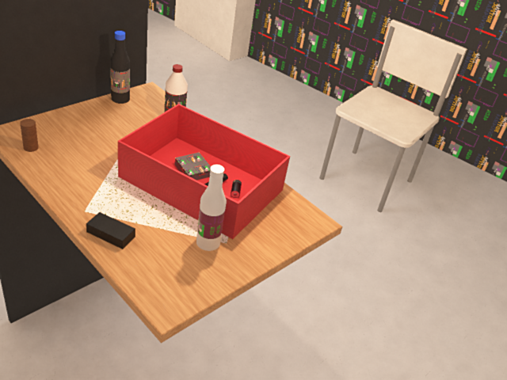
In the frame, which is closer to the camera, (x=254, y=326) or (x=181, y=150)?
(x=181, y=150)

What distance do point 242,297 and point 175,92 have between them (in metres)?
1.126

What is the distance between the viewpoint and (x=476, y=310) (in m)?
2.664

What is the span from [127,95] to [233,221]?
0.689 m

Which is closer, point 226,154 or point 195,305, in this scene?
point 195,305

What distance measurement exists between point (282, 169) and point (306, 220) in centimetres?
15.4

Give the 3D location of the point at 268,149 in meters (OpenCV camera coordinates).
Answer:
(0.040, -0.112, 1.584)

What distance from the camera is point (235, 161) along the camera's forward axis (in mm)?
1672

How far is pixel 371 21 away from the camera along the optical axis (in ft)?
11.848

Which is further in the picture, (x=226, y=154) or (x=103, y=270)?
(x=226, y=154)

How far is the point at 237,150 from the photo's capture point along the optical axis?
5.404ft

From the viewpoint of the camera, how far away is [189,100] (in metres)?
3.744

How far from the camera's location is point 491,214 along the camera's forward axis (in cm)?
325.1

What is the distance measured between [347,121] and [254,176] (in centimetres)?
228.2

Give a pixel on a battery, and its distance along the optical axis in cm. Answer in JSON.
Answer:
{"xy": [236, 188], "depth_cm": 156.5}

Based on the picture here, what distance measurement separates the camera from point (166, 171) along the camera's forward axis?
1460 mm

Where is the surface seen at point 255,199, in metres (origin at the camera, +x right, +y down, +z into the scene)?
(0.005, 0.023, 1.468)

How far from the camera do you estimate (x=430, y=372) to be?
7.752 feet
